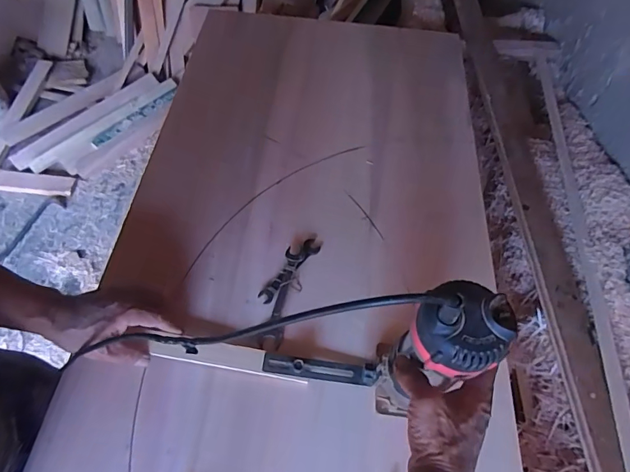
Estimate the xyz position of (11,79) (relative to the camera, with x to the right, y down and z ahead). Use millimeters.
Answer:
(-1267, -651, 1725)

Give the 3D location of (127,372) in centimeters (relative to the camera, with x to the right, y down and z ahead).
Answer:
(-23.1, 16.8, 51.2)

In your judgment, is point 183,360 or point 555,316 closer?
point 183,360

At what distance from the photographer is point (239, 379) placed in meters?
0.529

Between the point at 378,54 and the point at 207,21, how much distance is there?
0.383 metres

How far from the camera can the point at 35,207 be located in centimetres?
146.7

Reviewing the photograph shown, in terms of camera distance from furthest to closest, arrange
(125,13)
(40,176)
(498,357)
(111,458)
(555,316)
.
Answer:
(125,13), (40,176), (555,316), (111,458), (498,357)

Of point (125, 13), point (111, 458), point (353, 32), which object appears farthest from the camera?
point (125, 13)

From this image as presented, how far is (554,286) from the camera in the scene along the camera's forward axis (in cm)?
64.1

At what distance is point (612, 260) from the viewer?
0.663m

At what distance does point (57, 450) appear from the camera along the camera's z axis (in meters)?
0.474

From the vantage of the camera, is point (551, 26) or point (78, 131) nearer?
point (551, 26)

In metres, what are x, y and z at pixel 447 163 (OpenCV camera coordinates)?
(0.237, -0.129, 0.764)

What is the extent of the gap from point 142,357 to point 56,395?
0.340ft

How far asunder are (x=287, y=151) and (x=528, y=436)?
60.6cm

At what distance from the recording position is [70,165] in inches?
60.38

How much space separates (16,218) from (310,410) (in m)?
1.411

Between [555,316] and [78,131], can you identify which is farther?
[78,131]

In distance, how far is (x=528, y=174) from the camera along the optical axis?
806 millimetres

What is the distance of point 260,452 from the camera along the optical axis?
18.99 inches

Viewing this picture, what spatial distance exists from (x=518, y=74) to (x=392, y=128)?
1.559 feet

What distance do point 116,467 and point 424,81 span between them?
32.29 inches

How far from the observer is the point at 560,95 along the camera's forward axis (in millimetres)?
939
